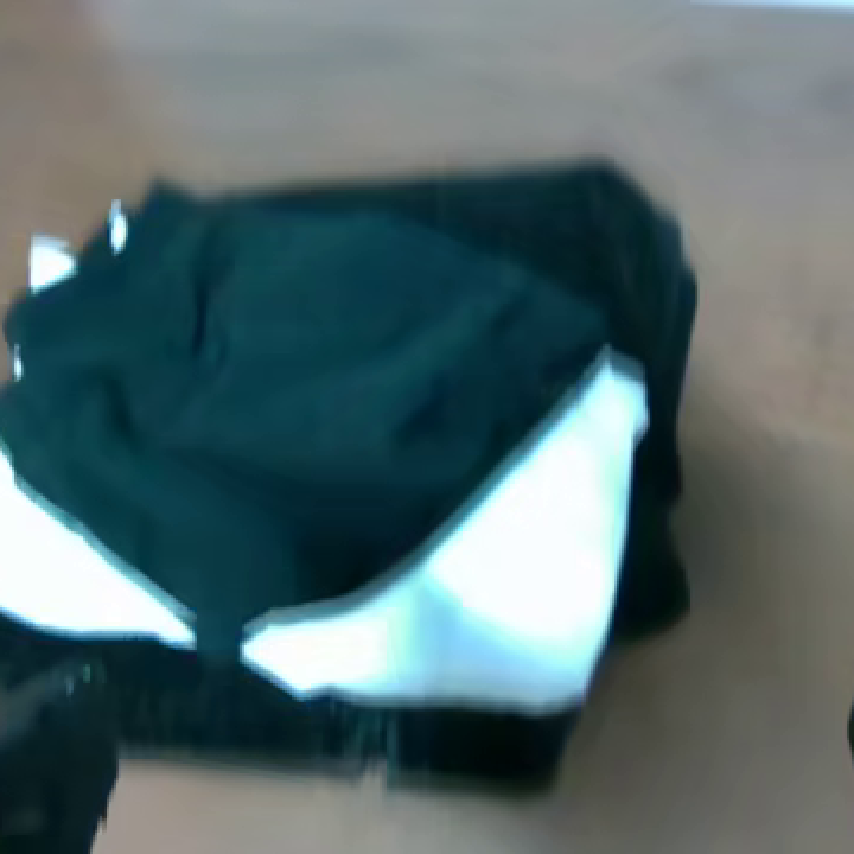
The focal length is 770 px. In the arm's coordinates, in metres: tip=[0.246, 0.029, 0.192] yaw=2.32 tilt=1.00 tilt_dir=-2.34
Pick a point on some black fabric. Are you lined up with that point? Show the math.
Black fabric: at (297, 366)
Going straight down, the gripper lands at: (505, 824)
Gap right in the picture ~ -0.050 m
Gap up in the picture ~ 0.097 m
Picture right, in the arm's axes = (cos(yaw), sin(yaw)) = (cos(2.32), sin(2.32)) = (-0.681, 0.732)
Picture up, in the arm's axes = (-sin(yaw), cos(yaw)) = (-0.732, -0.681)
Move = gap right * picture right + gap up * picture up = -0.050 * (-0.681, 0.732) + 0.097 * (-0.732, -0.681) = (-0.037, -0.103) m
New position = tip + move = (0.246, 0.029) + (-0.037, -0.103) = (0.209, -0.074) m
Length of the move = sqrt((-0.037)**2 + (-0.103)**2) = 0.109 m
Lined up (within 0.02 m)? 0.109 >= 0.02, so no
